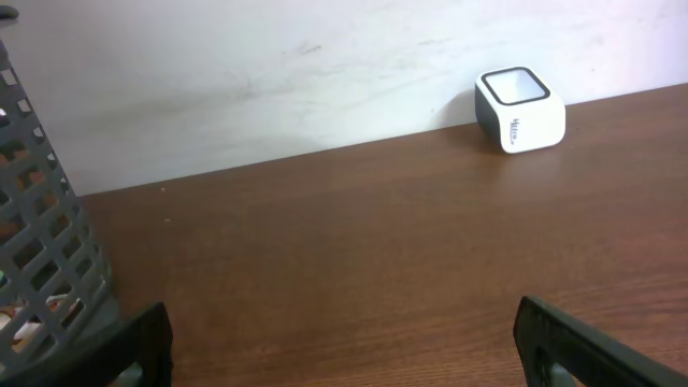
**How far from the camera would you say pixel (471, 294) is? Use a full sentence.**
The camera sees pixel (471, 294) at a depth of 304 millimeters.

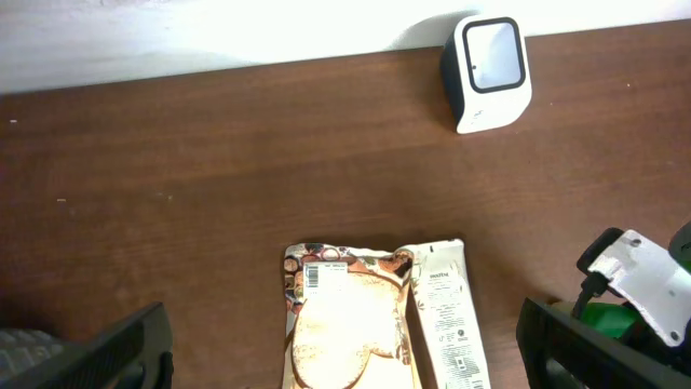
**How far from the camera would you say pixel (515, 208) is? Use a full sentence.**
The camera sees pixel (515, 208) at a depth of 453 millimeters.

